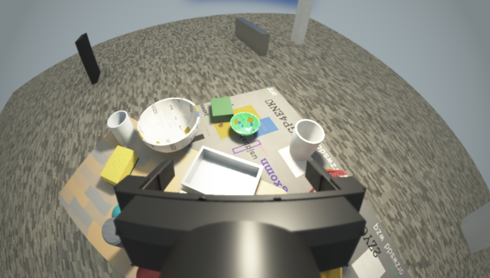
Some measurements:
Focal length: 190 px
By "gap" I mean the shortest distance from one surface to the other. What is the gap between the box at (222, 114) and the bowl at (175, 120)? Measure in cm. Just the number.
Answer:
5
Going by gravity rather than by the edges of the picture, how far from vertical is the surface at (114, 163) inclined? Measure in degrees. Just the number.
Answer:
90
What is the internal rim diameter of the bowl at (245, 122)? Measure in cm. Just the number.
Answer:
8
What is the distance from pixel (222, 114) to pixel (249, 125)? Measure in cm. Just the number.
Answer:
9
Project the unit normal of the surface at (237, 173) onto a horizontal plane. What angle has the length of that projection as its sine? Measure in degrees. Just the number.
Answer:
0
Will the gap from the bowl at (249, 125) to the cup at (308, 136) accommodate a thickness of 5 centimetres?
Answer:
Yes
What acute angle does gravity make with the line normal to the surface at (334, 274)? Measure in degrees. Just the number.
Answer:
90
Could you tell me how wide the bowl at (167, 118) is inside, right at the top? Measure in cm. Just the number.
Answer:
17
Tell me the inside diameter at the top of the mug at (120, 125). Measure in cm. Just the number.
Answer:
6
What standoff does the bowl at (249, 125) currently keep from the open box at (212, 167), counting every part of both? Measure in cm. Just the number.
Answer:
8
